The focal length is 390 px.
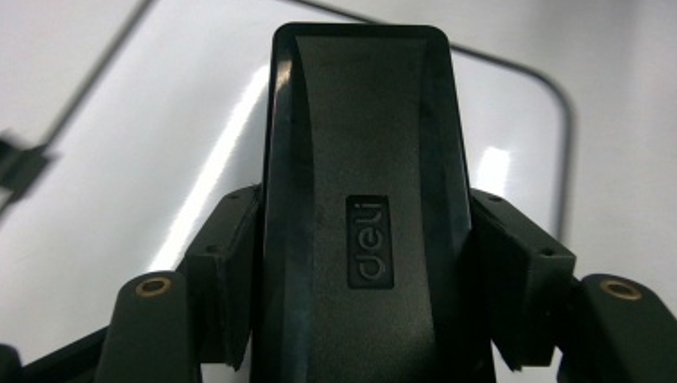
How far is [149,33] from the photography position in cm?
14.3

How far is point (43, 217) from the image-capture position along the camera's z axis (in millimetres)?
115

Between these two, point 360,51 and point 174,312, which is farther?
point 360,51

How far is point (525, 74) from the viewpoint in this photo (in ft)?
0.493

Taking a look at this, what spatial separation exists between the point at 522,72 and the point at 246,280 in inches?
5.25

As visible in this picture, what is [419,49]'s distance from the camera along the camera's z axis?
9.8 cm

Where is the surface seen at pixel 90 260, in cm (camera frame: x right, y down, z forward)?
(-7.3, 2.0, 11.1)

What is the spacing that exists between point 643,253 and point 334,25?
122 mm

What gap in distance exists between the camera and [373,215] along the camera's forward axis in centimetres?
8.1

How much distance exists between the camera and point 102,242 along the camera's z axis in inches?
4.46

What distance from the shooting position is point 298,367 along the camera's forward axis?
6.9 cm

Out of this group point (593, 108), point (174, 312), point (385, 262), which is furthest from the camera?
point (593, 108)

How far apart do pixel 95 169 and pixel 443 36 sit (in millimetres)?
112

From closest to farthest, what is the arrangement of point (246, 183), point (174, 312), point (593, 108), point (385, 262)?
point (174, 312)
point (385, 262)
point (246, 183)
point (593, 108)

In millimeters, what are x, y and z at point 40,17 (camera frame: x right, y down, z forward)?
(-116, -68, 146)

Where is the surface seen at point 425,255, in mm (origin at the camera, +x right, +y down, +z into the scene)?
(17, 13, 79)

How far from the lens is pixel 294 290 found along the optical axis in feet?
0.242

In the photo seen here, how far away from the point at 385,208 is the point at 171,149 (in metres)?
0.081

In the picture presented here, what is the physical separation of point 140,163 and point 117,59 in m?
0.045

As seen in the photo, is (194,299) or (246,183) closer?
(194,299)

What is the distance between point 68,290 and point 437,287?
0.101 meters

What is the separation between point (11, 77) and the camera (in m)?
0.135

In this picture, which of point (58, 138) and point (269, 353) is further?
point (58, 138)
